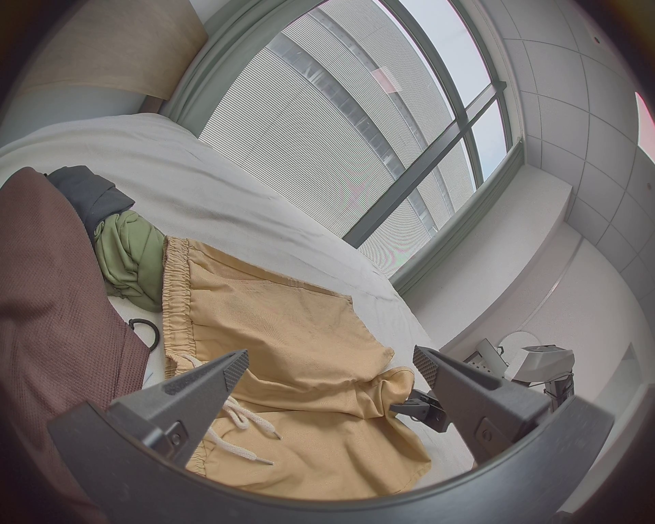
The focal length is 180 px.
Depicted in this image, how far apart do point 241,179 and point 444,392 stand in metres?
0.854

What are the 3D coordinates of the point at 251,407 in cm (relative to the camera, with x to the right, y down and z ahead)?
(-7.9, 15.2, 14.3)

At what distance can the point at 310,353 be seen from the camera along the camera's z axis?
214mm

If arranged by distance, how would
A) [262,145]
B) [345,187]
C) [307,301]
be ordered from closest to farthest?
[307,301] < [262,145] < [345,187]

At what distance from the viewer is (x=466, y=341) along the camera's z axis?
176.7 centimetres

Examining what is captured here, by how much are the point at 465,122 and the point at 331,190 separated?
56.80 inches

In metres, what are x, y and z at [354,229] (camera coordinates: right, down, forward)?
(0.238, -0.296, 1.542)

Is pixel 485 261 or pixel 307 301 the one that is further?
pixel 485 261

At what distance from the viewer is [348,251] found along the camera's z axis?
3.874ft

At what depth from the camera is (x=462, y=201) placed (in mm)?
1672

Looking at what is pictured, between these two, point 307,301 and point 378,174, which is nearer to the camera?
point 307,301

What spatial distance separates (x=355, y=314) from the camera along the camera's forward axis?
0.510 m

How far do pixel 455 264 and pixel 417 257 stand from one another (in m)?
0.559

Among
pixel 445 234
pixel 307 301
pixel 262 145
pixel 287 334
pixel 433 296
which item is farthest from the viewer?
pixel 433 296

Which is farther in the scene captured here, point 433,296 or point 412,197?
point 433,296

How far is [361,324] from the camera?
47.8cm

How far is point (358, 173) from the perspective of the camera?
1.255 meters

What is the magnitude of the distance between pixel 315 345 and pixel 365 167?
1327 millimetres

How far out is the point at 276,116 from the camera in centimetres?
83.9

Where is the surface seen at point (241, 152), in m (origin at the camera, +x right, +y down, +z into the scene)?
(-0.515, -0.658, 0.893)

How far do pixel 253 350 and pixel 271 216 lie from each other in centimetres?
53.3

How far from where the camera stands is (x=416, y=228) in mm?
1658

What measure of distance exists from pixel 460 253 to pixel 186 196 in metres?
2.429
